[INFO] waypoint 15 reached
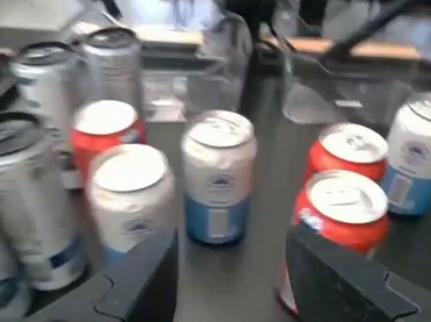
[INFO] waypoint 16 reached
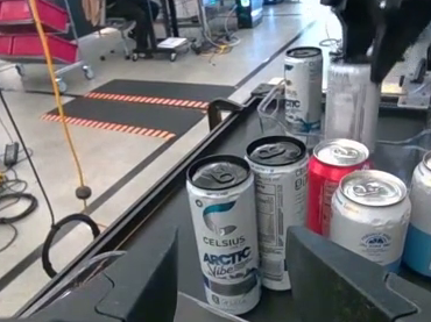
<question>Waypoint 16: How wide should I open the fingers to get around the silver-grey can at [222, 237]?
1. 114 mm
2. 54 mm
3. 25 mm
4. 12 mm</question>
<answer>2. 54 mm</answer>
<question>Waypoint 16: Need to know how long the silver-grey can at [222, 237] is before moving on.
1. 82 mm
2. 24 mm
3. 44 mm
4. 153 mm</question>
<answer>4. 153 mm</answer>
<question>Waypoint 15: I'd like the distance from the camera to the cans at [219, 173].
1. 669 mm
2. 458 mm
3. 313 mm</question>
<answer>3. 313 mm</answer>
